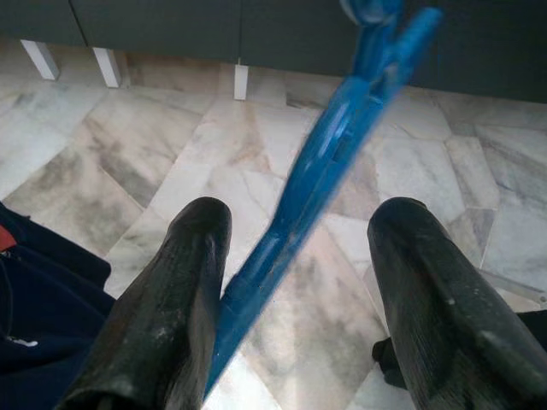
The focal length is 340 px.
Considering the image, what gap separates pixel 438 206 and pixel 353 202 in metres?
0.256

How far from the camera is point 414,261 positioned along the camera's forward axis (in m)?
0.075

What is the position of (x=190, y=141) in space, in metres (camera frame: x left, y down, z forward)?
(0.241, -0.190, 0.989)

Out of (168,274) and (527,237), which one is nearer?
(168,274)

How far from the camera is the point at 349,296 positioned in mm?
826

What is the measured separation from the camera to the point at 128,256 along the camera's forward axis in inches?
31.88

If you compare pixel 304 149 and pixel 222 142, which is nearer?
pixel 304 149

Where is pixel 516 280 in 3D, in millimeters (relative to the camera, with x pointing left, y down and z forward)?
(-653, 198, 911)

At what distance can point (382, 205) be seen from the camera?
113mm

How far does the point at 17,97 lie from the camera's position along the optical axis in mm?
986

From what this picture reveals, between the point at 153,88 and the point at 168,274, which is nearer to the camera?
the point at 168,274

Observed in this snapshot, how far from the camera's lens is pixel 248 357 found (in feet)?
2.395

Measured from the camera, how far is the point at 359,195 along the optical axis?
0.972 metres

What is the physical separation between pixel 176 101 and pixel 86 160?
317 millimetres

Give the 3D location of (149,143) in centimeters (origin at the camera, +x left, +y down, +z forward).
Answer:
(35.1, -17.9, 96.8)

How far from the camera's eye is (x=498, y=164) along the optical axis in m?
1.093

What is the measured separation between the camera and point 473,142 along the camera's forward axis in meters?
1.126

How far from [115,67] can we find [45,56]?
18.8cm

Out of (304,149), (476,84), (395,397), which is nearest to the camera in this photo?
(304,149)

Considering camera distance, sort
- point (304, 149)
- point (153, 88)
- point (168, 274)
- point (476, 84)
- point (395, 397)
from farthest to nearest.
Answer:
1. point (153, 88)
2. point (476, 84)
3. point (395, 397)
4. point (304, 149)
5. point (168, 274)

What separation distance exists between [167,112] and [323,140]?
1.020m

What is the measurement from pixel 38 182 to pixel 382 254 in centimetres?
100.5

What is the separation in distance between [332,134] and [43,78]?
1231mm
